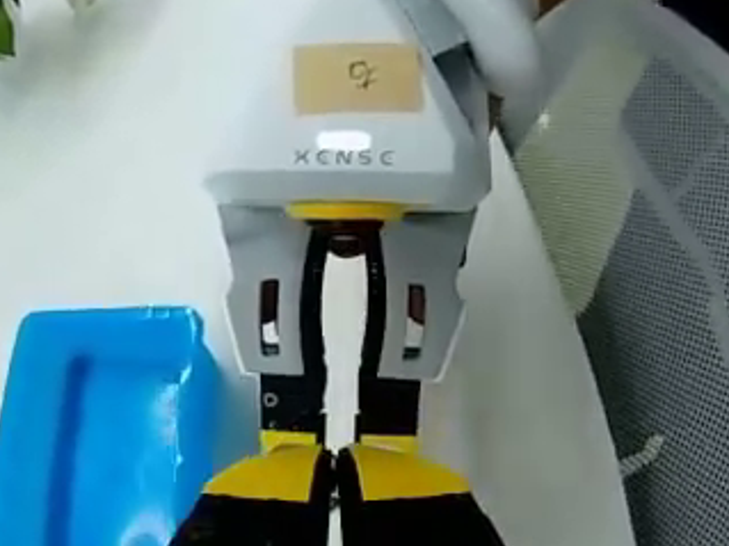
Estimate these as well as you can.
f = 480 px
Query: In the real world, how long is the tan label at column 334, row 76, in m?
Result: 0.024 m
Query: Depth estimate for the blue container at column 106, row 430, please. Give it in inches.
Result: 10.0 in
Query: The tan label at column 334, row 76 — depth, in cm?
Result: 8.8 cm
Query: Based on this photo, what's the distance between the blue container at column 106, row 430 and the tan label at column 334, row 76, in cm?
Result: 26.3 cm
